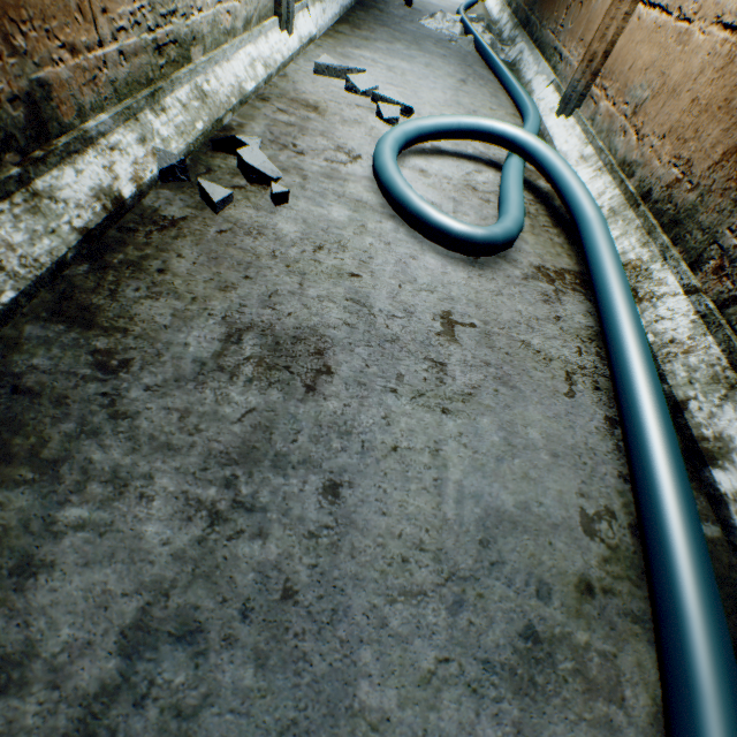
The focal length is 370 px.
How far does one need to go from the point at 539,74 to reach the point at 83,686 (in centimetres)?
371

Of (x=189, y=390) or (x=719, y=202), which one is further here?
(x=719, y=202)

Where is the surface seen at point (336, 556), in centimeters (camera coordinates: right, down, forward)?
(-5, 31, 60)

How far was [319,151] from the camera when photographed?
1.46 m

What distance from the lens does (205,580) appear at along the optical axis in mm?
542

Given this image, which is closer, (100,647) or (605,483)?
(100,647)

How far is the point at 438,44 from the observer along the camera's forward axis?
315 cm

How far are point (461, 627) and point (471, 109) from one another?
102 inches

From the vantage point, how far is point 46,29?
762mm

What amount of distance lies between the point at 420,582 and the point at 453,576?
6cm

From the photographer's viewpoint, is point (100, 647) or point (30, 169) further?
point (30, 169)

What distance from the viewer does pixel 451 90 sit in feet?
7.80

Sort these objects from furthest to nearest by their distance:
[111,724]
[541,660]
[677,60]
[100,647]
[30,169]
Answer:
[677,60]
[30,169]
[541,660]
[100,647]
[111,724]

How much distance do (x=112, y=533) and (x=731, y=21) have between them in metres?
2.14

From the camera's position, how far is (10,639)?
46 centimetres

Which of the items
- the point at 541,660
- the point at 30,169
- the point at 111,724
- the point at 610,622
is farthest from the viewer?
the point at 30,169

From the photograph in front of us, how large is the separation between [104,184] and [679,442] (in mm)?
1575

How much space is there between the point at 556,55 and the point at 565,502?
10.3ft

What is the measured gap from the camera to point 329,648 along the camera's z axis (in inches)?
20.6

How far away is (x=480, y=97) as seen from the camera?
242 cm

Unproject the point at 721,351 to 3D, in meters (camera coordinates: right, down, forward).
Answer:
(0.90, -0.04, 0.94)

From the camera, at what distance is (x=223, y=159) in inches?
50.3

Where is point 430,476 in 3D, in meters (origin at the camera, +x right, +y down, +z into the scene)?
(0.12, 0.21, 0.72)
